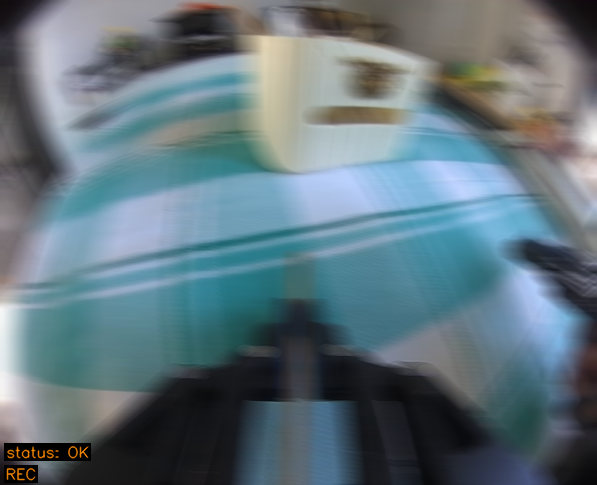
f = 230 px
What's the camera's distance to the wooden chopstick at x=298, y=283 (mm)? 136 millimetres
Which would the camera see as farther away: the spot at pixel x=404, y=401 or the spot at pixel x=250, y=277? The spot at pixel x=250, y=277
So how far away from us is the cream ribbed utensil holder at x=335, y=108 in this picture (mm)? 160 millimetres
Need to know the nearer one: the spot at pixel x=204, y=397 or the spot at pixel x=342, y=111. The spot at pixel x=204, y=397
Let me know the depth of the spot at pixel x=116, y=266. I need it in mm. 141 millimetres
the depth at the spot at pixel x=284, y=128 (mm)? 171 millimetres
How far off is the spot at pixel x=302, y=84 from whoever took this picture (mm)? 136 millimetres
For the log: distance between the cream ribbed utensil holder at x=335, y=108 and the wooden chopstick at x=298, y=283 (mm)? 139 millimetres
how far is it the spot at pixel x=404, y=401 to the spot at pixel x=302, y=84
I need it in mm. 188 millimetres
